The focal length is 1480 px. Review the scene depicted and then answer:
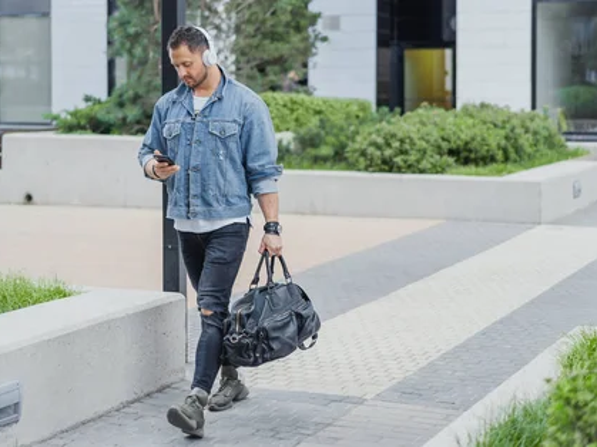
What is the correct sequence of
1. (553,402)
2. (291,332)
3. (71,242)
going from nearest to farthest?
1. (553,402)
2. (291,332)
3. (71,242)

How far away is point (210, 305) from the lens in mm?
7182

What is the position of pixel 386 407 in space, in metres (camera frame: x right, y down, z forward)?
(0.46, 0.95, 7.66)

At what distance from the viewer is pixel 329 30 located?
30358 millimetres

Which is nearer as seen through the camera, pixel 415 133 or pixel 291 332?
pixel 291 332

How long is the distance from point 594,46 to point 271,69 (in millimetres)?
7716

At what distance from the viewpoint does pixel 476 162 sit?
18.9 meters

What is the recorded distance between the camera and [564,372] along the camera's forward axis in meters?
5.74

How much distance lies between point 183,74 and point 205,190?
567 mm

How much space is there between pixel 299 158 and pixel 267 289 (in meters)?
12.2

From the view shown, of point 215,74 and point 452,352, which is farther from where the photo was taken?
point 452,352

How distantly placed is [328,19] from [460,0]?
2.83m

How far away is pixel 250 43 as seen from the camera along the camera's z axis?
23.3 meters

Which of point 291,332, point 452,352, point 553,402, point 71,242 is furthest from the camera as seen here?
point 71,242

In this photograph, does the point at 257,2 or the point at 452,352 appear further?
the point at 257,2

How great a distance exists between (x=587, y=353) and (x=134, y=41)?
17.2 meters

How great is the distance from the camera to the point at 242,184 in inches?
286

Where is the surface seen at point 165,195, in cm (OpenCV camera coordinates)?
(-75, -16, 840)

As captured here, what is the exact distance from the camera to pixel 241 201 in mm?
7219

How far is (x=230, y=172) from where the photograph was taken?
284 inches

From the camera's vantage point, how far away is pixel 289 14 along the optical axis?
24079 millimetres

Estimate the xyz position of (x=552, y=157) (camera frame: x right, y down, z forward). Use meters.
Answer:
(3.47, -0.91, 20.37)

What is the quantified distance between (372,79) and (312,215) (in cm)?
1307
